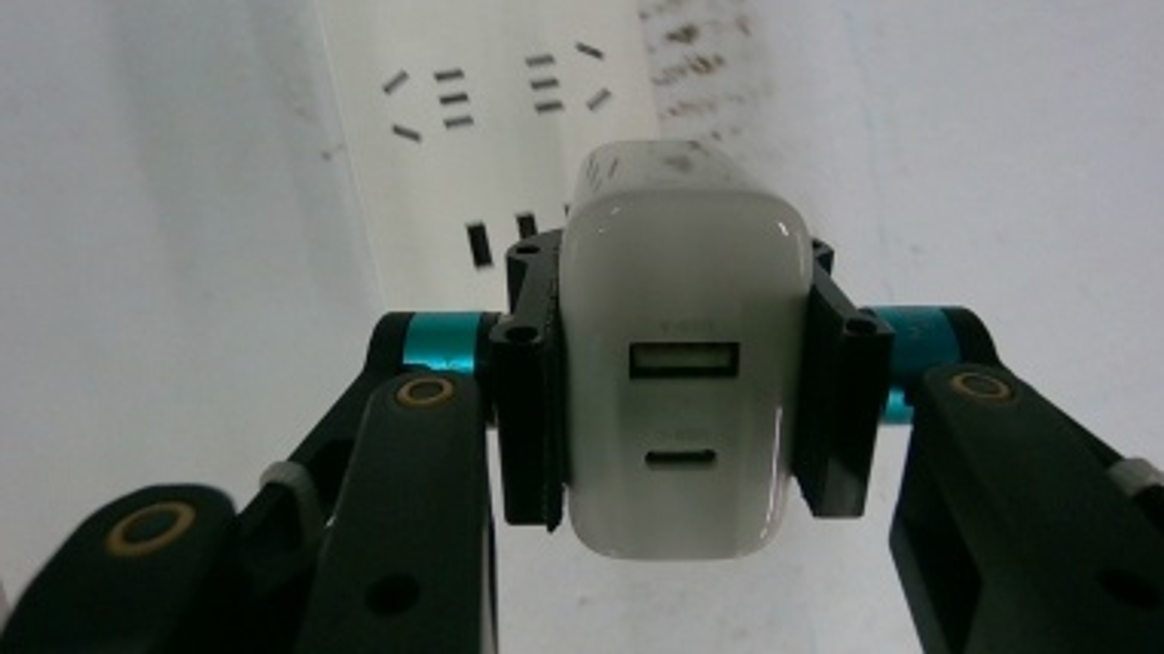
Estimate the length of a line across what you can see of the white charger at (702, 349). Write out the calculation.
Physical span ~ 3.1 cm
Edge pixels: (566, 349), (798, 349)
Span in pixels = 798 - 566 = 232 px
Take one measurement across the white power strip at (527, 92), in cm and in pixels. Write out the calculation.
Physical span ~ 8.4 cm
Edge pixels: (342, 124), (646, 72)
Span in pixels = sqrt((646 - 342)**2 + (124 - 72)**2) = 308 px
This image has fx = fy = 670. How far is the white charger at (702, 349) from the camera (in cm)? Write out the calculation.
Depth = focal length * physical span / span in pixels = 670 * 3.1 / 232 = 9.0 cm
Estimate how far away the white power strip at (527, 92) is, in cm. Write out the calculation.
Depth = focal length * physical span / span in pixels = 670 * 8.4 / 308 = 18.3 cm
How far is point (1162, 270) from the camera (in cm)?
25.6
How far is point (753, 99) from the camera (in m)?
0.223
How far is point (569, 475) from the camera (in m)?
0.095
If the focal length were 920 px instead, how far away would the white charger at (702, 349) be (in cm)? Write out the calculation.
Depth = focal length * physical span / span in pixels = 920 * 3.1 / 232 = 12.3 cm
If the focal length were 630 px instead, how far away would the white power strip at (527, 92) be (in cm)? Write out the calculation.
Depth = focal length * physical span / span in pixels = 630 * 8.4 / 308 = 17.2 cm
